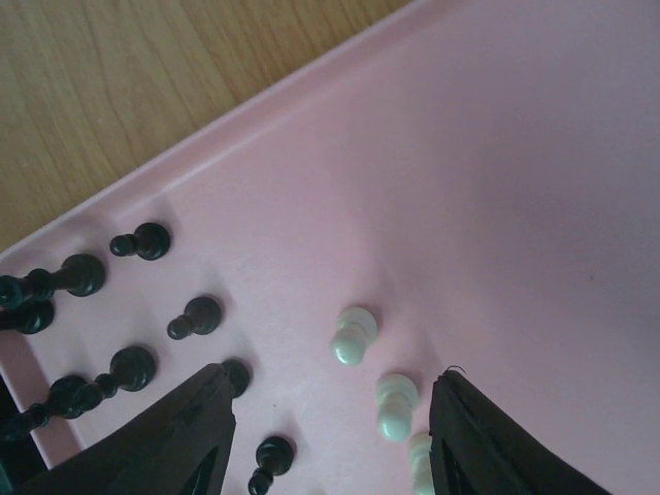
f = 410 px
### how far between the black figures at [197, 317] and the surface at [52, 446]
[A] 9 inches
[B] 4 inches
[B]

### how far between the surface at [489, 417] and the surface at [391, 68]
[A] 5 inches
[B] 3 inches
[A]

### how far between the surface at [367, 178] and the surface at [419, 383]
[A] 1 inch
[B] 2 inches
[C] 3 inches
[C]

### how far between the surface at [134, 142] and the surface at [315, 31]
[A] 3 inches
[B] 1 inch
[C] 2 inches
[A]

